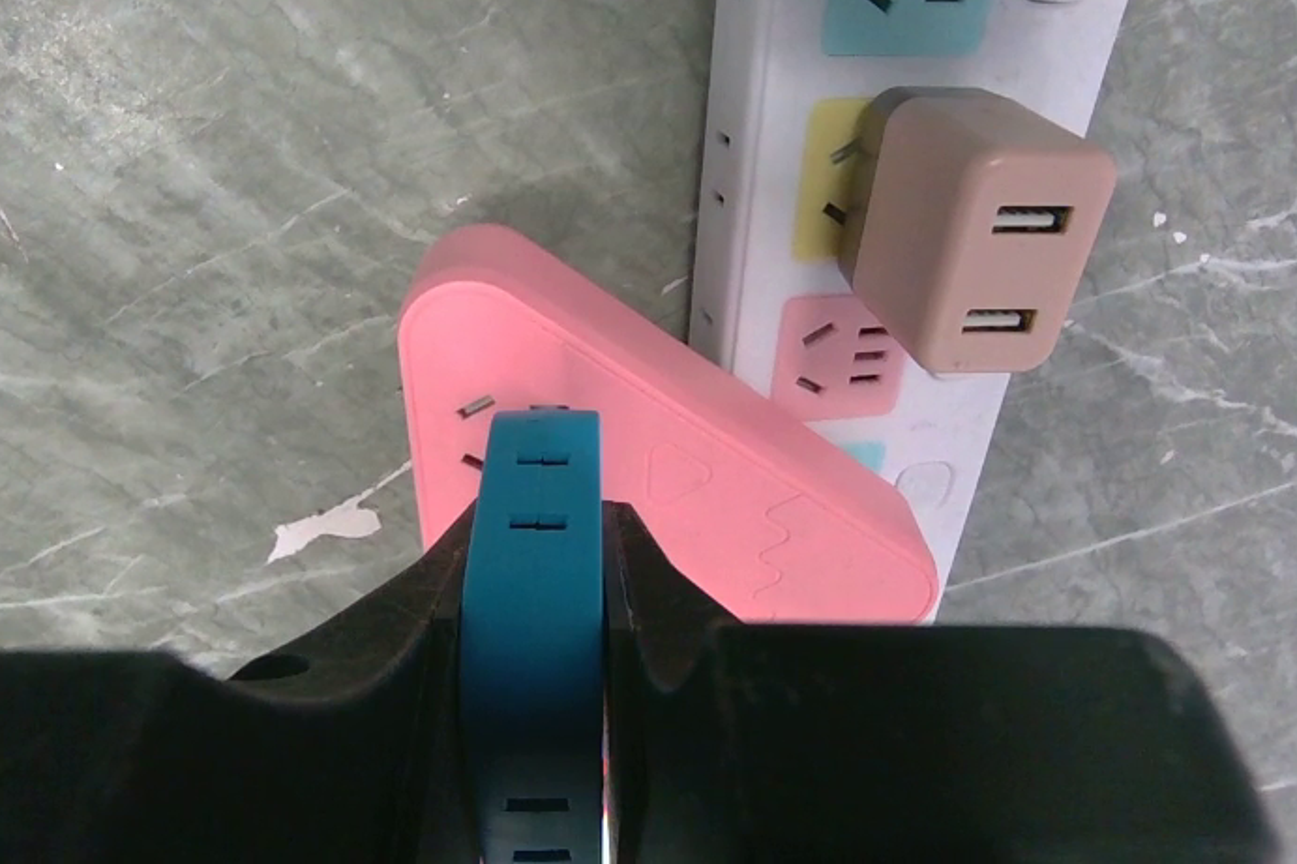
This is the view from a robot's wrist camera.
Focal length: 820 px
The vertical direction in the picture that takes the plug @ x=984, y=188 to the blue block @ x=908, y=10 is up.
To sit at the horizontal centre of the frame, the white power strip should move left.
With the camera unmoved, the horizontal direction the plug must move in to be centred is left.
